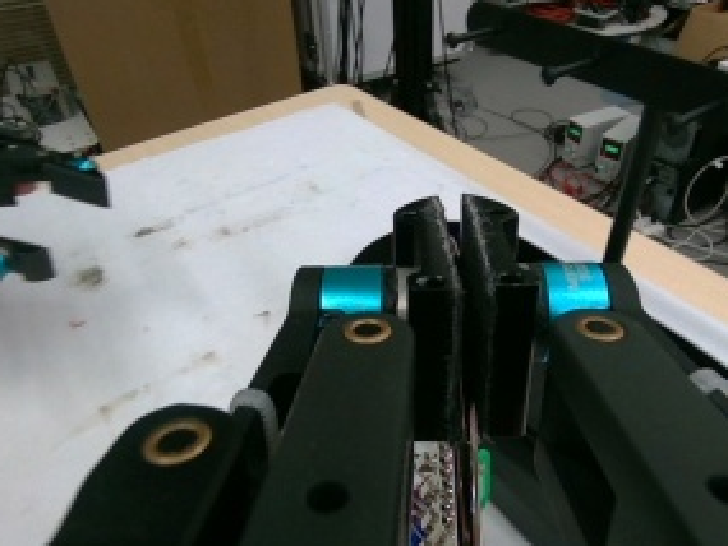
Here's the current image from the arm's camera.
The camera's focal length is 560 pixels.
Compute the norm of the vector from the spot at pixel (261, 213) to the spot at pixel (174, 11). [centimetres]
~151.0 centimetres.

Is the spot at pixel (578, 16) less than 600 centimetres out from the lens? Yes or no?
Yes.

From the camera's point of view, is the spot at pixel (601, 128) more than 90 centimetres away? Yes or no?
Yes.

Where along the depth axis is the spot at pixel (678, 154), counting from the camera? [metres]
~1.412 metres.

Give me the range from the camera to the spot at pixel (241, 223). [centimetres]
~50.7 centimetres.

